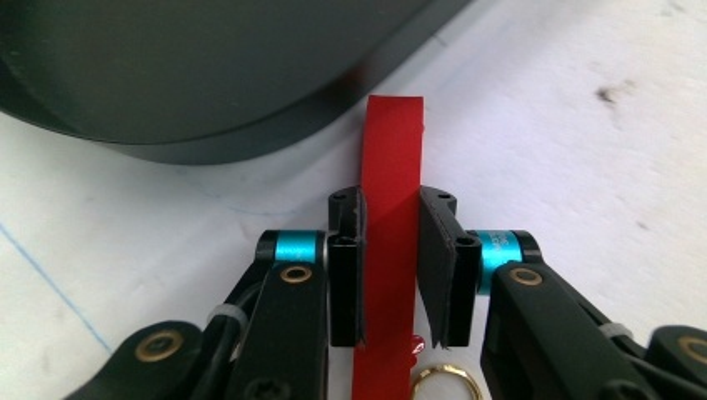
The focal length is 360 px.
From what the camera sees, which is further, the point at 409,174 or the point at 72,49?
the point at 72,49

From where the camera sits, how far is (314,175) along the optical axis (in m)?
0.116

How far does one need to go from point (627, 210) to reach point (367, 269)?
0.296 feet

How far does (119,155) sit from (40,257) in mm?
40

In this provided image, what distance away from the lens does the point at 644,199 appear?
4.56 inches

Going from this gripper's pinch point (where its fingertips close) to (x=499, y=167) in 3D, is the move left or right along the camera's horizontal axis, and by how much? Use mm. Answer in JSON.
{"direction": "right", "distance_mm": 37}

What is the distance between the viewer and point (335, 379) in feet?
0.322

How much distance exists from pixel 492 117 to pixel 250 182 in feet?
0.267

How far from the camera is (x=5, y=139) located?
0.117 metres

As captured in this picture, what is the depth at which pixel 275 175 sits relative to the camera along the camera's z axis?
4.58 inches

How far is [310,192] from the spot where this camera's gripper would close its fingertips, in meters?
0.025

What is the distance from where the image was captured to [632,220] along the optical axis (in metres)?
0.115

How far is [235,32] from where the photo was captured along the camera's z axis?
4.70 inches

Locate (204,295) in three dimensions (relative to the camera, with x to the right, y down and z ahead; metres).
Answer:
(-0.047, 0.030, 0.112)

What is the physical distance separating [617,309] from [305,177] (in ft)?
0.349

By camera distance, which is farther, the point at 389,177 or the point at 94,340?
the point at 94,340

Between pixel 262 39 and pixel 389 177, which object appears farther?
pixel 262 39

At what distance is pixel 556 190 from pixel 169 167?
12.5cm

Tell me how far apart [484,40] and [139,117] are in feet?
0.382

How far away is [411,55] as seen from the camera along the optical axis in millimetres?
119

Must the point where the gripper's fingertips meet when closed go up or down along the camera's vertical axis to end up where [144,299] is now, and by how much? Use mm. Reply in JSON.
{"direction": "down", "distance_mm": 23}

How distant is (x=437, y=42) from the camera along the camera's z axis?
121mm

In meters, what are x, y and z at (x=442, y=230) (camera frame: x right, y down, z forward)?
(0.018, 0.006, 0.074)

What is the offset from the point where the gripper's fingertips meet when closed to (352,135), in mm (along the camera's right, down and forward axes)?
(-10, -28, 4)

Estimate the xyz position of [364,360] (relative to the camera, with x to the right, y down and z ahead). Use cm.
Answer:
(0.3, 3.9, 8.8)
